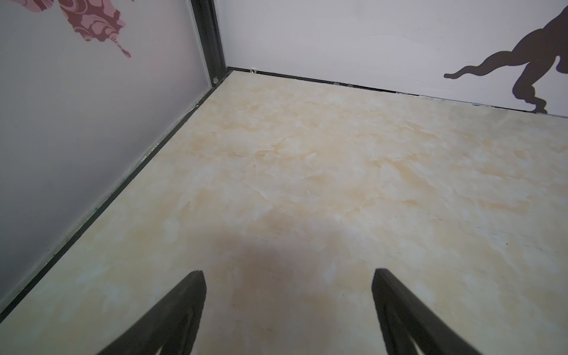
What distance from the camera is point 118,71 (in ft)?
0.854

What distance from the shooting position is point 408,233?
0.642ft

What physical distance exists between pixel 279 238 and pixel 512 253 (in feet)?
0.714

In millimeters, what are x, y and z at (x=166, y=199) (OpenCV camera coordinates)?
(-130, 31, 212)

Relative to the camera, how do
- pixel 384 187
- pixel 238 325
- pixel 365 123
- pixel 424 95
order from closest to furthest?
pixel 238 325 → pixel 384 187 → pixel 365 123 → pixel 424 95

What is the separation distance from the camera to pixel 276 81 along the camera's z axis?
387 millimetres

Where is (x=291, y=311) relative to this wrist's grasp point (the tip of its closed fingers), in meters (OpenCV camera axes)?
(0.004, 0.051, 0.058)

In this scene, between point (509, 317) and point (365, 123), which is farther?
point (365, 123)

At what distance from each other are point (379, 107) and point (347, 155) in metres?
0.135

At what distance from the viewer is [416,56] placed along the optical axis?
1.203 ft

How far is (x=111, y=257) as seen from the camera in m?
0.173

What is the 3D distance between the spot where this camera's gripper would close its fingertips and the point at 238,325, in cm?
8.5

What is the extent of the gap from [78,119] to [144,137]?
0.086 m

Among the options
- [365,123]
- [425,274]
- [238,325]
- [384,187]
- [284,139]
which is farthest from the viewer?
[365,123]

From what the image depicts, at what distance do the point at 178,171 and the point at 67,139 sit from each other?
12.1 cm

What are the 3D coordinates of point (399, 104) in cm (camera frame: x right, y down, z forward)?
(19.6, -10.5, 34.7)

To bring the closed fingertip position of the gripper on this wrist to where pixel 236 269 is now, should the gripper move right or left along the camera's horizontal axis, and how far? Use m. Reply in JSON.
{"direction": "left", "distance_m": 0.043}

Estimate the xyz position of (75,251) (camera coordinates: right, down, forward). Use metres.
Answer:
(-0.187, 0.069, 0.176)

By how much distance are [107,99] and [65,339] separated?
23.7 centimetres

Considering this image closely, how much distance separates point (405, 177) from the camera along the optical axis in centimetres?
24.1

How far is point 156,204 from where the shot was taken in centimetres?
20.8

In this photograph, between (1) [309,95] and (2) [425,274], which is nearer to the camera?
(2) [425,274]

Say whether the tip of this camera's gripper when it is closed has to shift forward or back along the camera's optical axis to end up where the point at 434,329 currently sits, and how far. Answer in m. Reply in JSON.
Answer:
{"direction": "back", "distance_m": 0.034}

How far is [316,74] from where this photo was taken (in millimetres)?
424

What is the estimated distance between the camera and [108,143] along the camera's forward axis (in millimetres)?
262

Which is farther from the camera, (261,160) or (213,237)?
(261,160)

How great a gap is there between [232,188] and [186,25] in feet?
1.036
